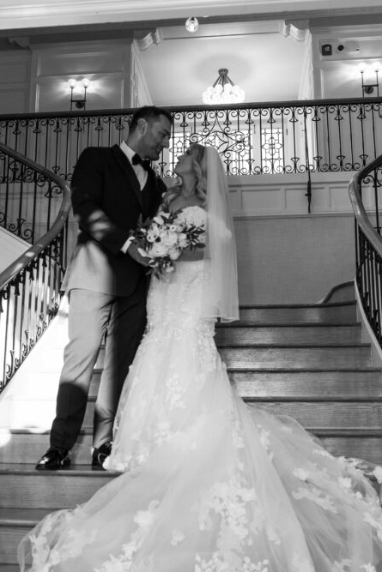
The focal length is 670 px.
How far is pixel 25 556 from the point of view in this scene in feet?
7.61

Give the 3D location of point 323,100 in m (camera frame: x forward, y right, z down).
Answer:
(7.84, 1.54, -2.16)

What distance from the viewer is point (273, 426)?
2848 millimetres

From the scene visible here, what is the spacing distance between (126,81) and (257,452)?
28.3 feet

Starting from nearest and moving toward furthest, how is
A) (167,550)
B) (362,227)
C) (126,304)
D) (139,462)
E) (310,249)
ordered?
(167,550), (139,462), (126,304), (362,227), (310,249)

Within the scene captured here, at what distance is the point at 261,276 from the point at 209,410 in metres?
4.22

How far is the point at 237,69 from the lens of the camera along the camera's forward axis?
11.7 meters

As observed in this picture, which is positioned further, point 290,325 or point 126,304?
point 290,325

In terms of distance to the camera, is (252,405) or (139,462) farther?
(252,405)

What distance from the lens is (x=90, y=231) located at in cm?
330

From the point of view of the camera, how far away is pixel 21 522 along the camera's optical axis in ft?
8.66

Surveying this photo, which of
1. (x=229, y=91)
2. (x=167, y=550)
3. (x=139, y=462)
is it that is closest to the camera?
(x=167, y=550)

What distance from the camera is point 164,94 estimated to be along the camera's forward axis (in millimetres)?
12563

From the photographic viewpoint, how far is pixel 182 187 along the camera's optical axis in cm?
355

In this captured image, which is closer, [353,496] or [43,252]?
[353,496]

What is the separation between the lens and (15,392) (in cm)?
381

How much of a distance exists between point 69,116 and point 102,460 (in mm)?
5582

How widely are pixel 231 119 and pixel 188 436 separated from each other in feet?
34.1

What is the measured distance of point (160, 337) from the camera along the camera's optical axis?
128 inches

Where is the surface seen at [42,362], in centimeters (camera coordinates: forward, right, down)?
(417, -93, 48)

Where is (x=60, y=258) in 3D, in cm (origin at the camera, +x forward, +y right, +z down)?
(525, -103, -22)

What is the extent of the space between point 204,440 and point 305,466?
0.40 metres

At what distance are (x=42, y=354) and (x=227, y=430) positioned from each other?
6.12 ft
